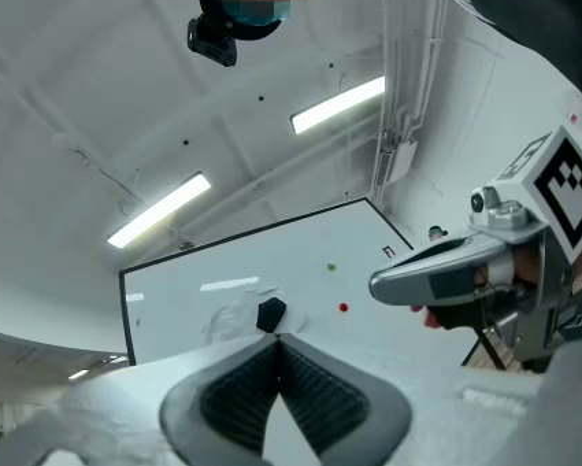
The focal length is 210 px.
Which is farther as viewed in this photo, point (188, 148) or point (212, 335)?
point (188, 148)

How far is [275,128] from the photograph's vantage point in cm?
280.5

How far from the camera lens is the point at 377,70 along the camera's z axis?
284.2 cm

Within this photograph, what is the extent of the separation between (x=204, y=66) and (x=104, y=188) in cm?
188.4

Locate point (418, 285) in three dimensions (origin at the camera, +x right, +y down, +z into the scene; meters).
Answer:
(0.094, 0.039, 0.139)

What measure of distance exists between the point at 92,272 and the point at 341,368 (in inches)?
168.11

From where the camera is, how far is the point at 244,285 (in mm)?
698

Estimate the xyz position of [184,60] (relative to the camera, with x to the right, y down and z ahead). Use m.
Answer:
(-1.093, -1.830, 1.604)

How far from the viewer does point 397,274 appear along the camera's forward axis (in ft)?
0.491

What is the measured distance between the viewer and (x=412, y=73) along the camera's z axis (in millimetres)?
2582

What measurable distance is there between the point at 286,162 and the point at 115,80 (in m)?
2.508

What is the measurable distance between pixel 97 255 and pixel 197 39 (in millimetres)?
3716

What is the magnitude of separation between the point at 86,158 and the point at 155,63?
3.968ft

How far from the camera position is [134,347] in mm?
486

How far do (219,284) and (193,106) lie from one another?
2326 millimetres

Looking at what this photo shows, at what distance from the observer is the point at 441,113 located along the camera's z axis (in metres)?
2.834

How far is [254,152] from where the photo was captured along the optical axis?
114.95 inches

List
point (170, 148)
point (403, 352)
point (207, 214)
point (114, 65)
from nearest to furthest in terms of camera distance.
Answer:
point (403, 352), point (114, 65), point (170, 148), point (207, 214)

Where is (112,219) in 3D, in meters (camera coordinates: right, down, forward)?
(-2.466, -0.163, 2.267)

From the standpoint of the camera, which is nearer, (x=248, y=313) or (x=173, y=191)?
(x=248, y=313)

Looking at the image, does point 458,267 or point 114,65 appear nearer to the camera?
point 458,267

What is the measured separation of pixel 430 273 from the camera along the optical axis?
132 millimetres

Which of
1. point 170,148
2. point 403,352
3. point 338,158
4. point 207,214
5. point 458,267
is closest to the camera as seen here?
point 458,267
